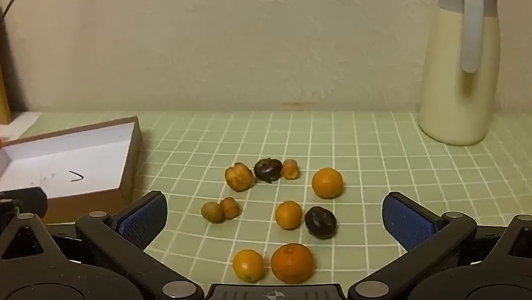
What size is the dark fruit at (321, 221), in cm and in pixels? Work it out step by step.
Real size ≈ 3.3 cm
Edges: (314, 236), (327, 209)
Size in the image = √((327 - 314)² + (236 - 209)²) = 30 px
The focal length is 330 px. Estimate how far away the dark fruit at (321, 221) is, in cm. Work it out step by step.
Depth = focal length · real size / size in the image = 330 · 3.3 / 30 = 36.3 cm
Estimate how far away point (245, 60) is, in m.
0.612
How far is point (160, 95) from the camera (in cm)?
66.7
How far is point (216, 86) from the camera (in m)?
0.644
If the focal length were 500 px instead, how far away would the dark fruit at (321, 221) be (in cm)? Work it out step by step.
Depth = focal length · real size / size in the image = 500 · 3.3 / 30 = 55.0 cm
